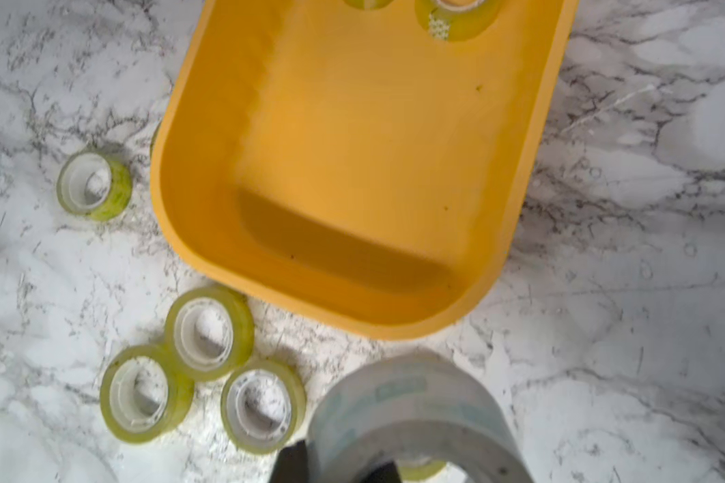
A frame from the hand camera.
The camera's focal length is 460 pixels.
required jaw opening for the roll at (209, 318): 0.048 metres
